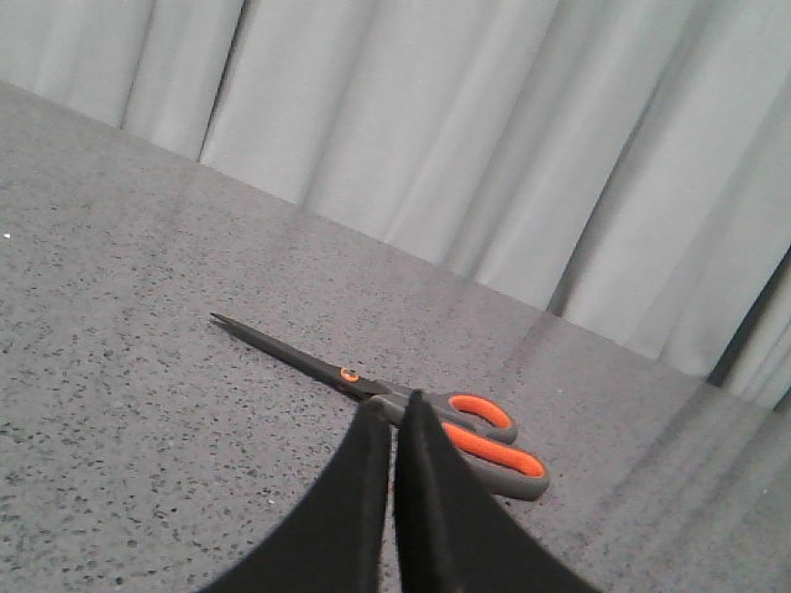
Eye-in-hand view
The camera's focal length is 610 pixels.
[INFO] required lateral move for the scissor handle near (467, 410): right
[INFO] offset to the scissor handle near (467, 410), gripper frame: 1.8 inches right, 5.4 inches down, 8.7 inches forward
